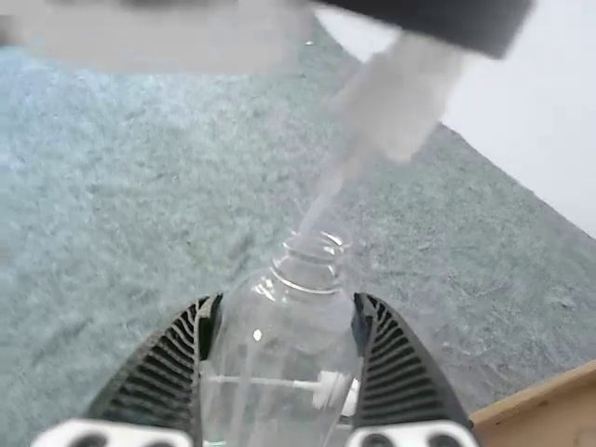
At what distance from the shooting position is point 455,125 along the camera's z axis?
1.696ft

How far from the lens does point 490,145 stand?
0.492 metres

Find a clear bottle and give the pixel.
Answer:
[284,358]

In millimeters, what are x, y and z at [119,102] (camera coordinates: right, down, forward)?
(-186, -121, 421)

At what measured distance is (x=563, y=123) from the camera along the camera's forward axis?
42.2 cm

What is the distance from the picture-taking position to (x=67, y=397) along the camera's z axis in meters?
0.239

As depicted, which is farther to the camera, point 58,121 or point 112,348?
point 58,121

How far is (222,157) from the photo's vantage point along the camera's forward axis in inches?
15.87

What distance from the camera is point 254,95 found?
1.631 ft

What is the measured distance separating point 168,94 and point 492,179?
361 millimetres

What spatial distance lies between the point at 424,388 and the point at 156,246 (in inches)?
10.59

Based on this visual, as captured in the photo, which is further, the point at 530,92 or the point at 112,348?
the point at 530,92

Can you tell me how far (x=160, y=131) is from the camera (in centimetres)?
40.8

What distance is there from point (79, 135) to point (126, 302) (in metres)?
0.183

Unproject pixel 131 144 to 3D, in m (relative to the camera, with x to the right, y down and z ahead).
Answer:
(-0.159, -0.073, 0.385)

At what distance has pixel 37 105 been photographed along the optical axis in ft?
1.283

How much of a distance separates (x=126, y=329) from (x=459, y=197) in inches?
13.15

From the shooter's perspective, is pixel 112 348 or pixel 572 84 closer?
pixel 112 348
